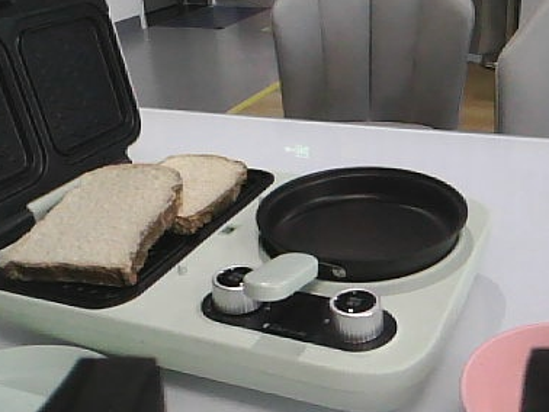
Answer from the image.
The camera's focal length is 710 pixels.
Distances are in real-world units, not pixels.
| d(the point at x=381, y=343, the point at x=156, y=155) | 55.8 cm |
| straight-line distance the point at x=358, y=67 to the point at x=446, y=327 | 145.7 cm |
| range to the point at x=450, y=231 | 52.9 cm |
| the point at x=25, y=23 camera depth | 61.6 cm |
